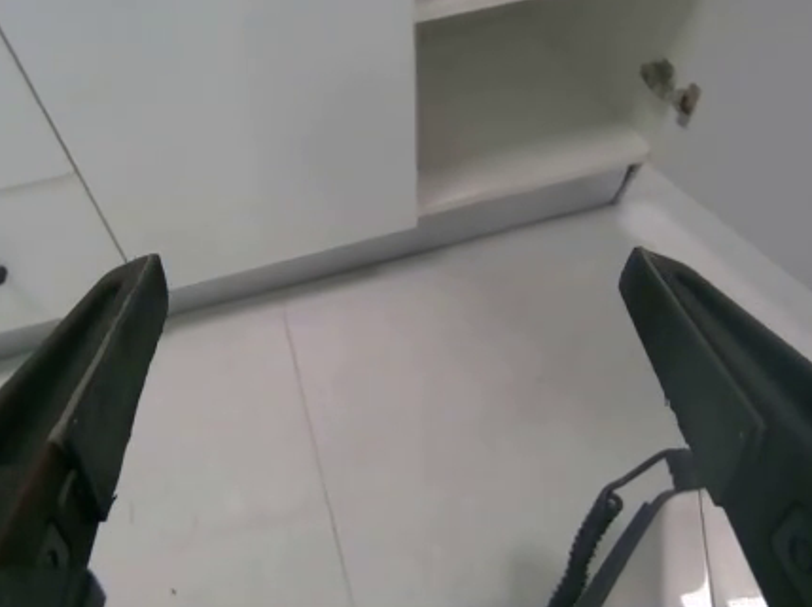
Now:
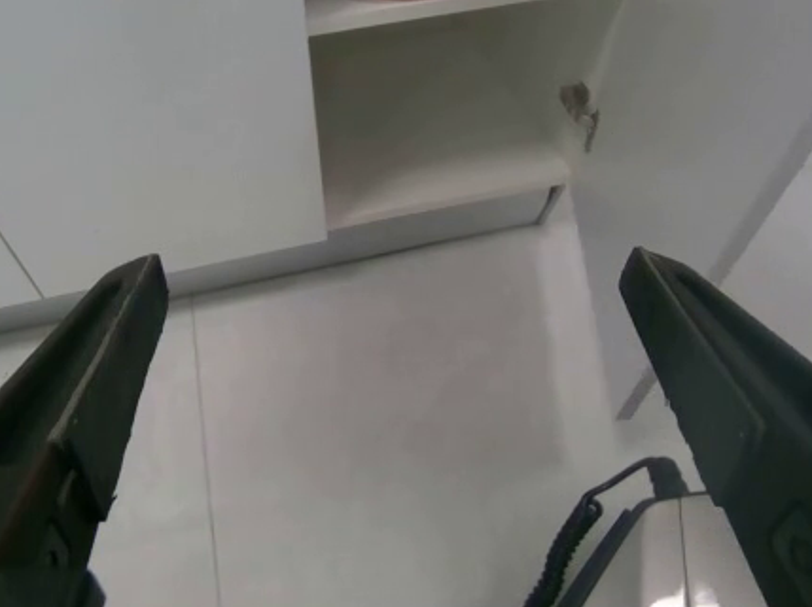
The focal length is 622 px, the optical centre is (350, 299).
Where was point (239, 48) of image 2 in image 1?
[350, 37]
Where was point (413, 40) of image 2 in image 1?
[474, 31]
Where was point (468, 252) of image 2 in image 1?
[548, 235]
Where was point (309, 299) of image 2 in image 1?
[396, 288]
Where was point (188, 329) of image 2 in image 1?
[281, 321]
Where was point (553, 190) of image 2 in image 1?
[631, 168]
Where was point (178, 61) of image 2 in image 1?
[293, 53]
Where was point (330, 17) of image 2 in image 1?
[434, 4]
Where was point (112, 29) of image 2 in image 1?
[235, 23]
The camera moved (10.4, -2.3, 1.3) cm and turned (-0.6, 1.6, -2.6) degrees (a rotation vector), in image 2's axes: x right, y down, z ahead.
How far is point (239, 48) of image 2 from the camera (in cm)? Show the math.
Same point in image 1: (350, 37)
Lens distortion: small
Corrected for the turn = (350, 37) rotated by (0.6, -1.6, 2.6) degrees = (345, 29)
Parallax in x = 345 - 239 = 106 px
Pixels from centre = 345 - 350 = -5 px
Depth = (focal length × move right - pixels from centre × move ahead) / parallax = (622 × 10.4 - (-5) × 1.3) / 106 = (6468.8 - (-6.5)) / 106 = 6475.3 / 106 = 61.1 cm
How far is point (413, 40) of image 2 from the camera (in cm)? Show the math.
Same point in image 1: (474, 31)
Lens distortion: small
Corrected for the turn = (474, 31) rotated by (0.6, -1.6, 2.6) degrees = (469, 30)
Parallax in x = 469 - 413 = 56 px
Pixels from centre = 469 - 350 = 119 px
Depth = (focal length × move right - pixels from centre × move ahead) / parallax = (622 × 10.4 - 119 × 1.3) / 56 = (6468.8 - 154.7) / 56 = 6314.1 / 56 = 112.8 cm
